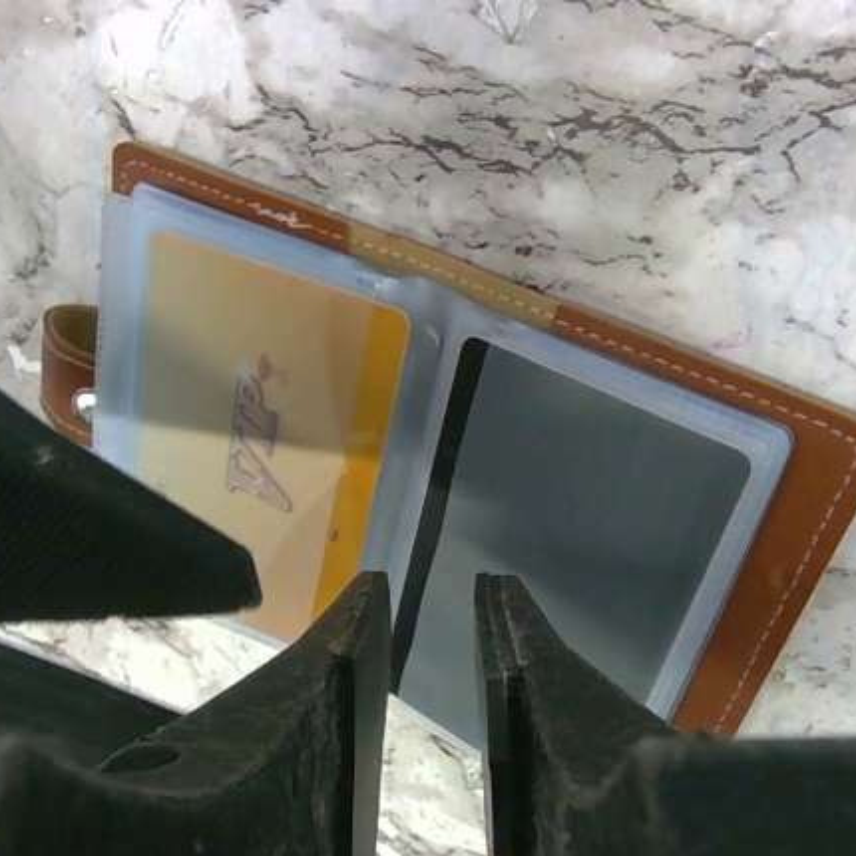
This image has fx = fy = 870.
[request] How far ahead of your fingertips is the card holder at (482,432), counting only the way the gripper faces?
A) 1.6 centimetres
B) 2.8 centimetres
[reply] B
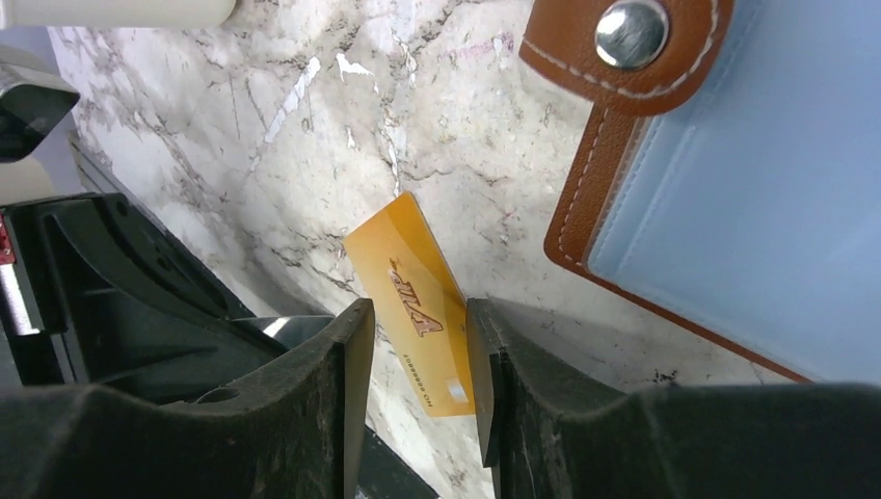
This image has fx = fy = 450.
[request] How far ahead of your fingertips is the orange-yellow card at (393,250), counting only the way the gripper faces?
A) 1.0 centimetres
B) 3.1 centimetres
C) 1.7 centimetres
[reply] B
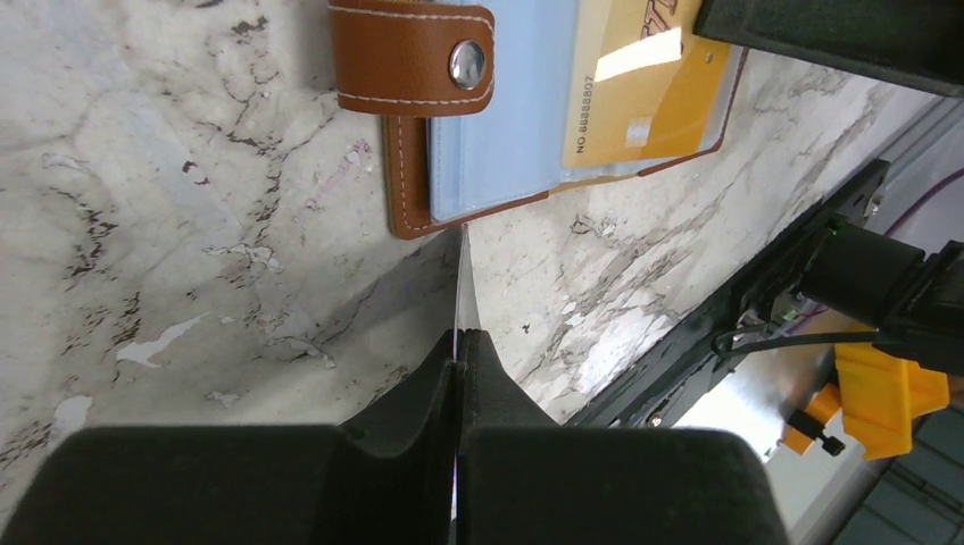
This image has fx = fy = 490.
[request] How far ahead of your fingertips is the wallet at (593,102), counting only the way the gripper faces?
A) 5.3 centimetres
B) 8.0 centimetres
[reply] A
